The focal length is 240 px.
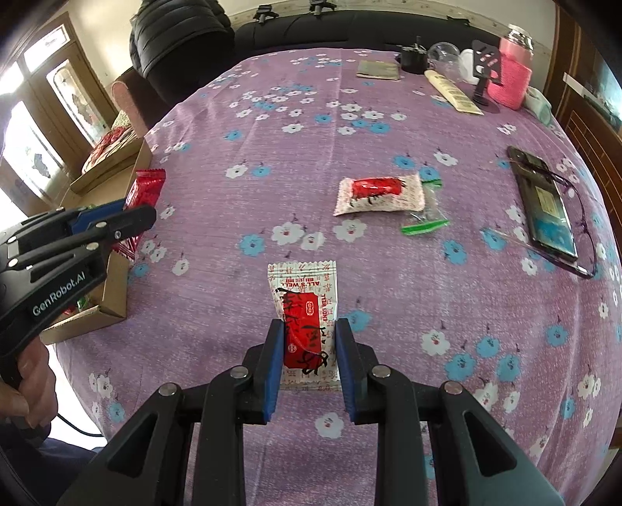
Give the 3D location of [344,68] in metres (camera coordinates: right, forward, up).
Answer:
(0.069, 0.362, 0.393)

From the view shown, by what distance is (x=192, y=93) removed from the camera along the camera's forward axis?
0.740 meters

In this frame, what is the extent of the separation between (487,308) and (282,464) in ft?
0.577

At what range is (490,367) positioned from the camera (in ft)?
0.383

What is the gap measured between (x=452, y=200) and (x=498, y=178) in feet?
0.280

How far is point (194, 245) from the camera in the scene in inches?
7.96

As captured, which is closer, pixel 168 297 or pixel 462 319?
pixel 462 319

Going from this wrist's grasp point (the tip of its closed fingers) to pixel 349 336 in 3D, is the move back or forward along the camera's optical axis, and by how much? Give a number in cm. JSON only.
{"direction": "back", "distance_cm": 2.8}

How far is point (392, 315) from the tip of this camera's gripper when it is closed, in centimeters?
5.7

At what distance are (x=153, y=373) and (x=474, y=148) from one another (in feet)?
1.314

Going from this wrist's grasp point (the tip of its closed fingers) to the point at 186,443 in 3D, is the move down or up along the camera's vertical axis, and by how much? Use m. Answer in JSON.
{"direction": "down", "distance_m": 0.022}

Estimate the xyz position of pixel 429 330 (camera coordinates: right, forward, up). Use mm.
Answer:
(79, 140, -44)

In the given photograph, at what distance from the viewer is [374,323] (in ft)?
0.489

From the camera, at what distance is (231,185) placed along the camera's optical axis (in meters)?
0.232

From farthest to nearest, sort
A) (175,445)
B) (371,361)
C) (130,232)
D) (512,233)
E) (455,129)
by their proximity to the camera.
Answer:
(455,129) → (512,233) → (130,232) → (371,361) → (175,445)

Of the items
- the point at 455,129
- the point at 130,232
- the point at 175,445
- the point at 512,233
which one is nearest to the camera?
the point at 175,445

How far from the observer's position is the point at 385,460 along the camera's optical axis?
0.041 m

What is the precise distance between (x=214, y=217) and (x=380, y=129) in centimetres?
21.2

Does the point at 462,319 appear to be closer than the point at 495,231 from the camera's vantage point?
Yes

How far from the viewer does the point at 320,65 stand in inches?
15.18

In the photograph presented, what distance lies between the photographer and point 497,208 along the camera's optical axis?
174mm

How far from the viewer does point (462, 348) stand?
0.129m

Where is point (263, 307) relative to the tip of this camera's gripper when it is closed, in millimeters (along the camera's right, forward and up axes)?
(-34, 36, 5)

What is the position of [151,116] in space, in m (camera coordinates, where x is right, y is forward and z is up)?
(-0.910, 0.950, 0.840)

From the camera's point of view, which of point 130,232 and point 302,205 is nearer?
point 130,232

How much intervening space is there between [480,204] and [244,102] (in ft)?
1.250

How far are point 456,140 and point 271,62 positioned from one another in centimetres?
51.4
